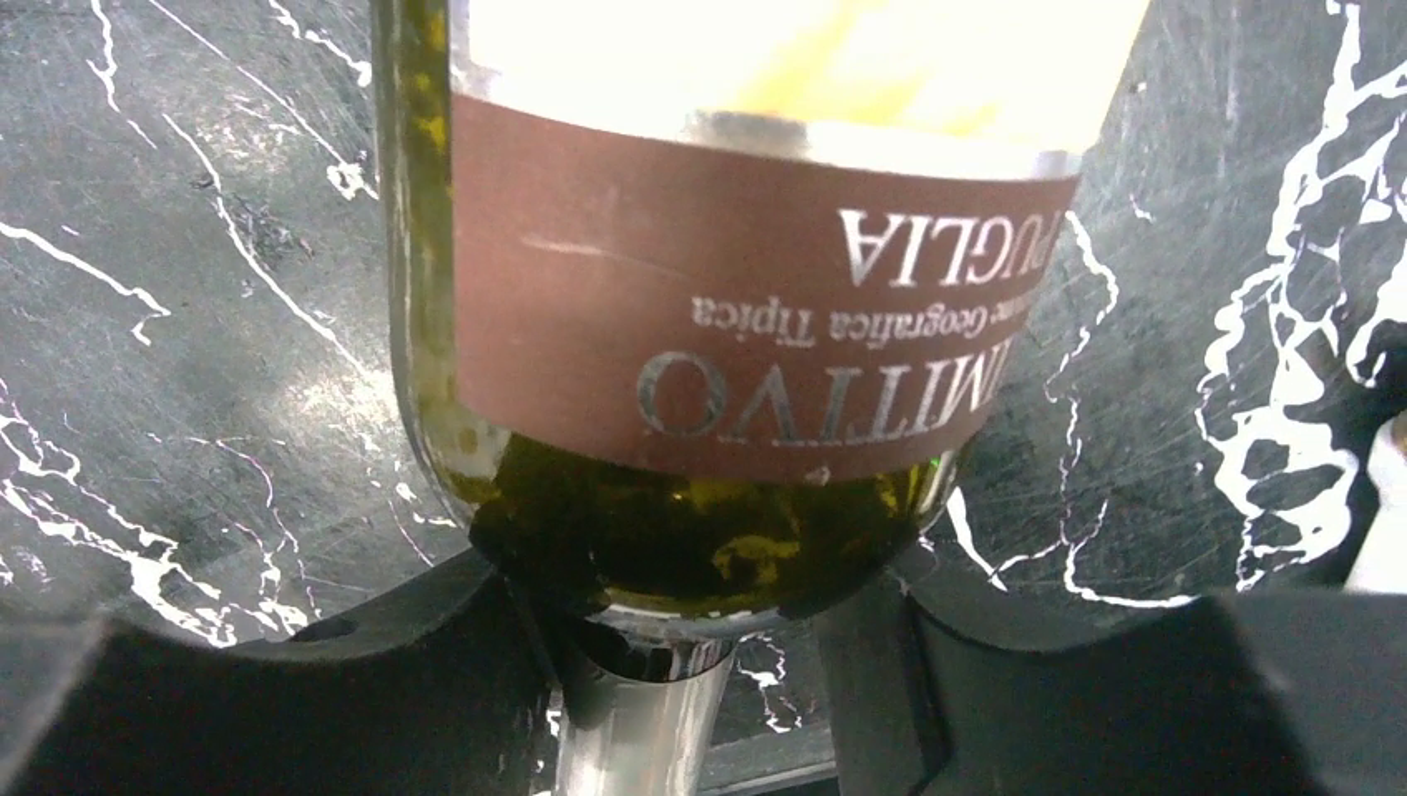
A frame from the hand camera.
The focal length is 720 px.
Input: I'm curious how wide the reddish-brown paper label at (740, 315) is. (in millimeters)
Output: Approximately 32 millimetres.
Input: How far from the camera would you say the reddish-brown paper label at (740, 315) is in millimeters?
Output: Approximately 68 millimetres.
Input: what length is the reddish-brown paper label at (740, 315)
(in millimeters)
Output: Approximately 62 millimetres.
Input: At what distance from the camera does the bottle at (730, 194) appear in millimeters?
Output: Approximately 63 millimetres.
